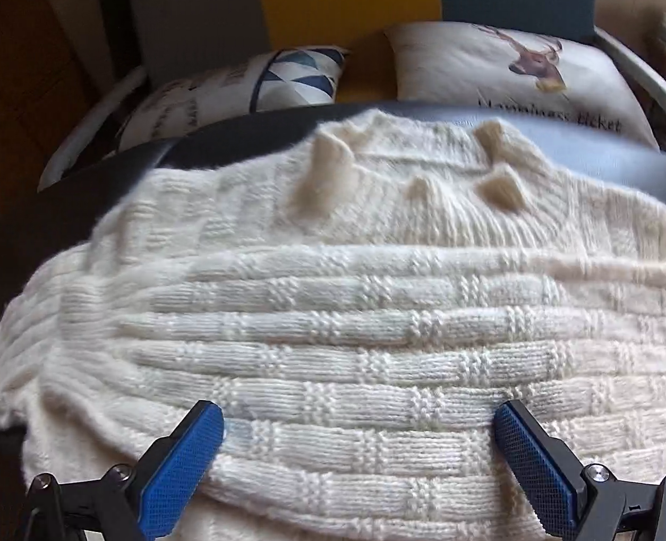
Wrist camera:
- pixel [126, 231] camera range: 17.3 centimetres
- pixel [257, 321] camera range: 13.3 centimetres
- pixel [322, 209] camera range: 16.1 centimetres
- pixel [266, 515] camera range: 9.4 centimetres
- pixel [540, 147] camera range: 19.1 centimetres
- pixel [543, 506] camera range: 5.8 centimetres
